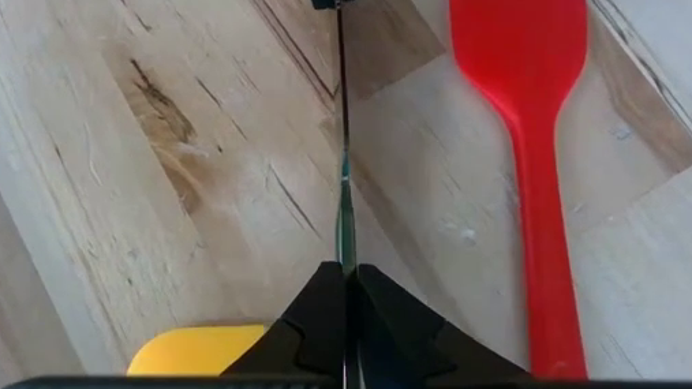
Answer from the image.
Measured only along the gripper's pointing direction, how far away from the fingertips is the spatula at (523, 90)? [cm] 3.4
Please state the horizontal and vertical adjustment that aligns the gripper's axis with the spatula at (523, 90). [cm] right 5.1; up 4.6
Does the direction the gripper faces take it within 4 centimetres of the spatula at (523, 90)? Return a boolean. False
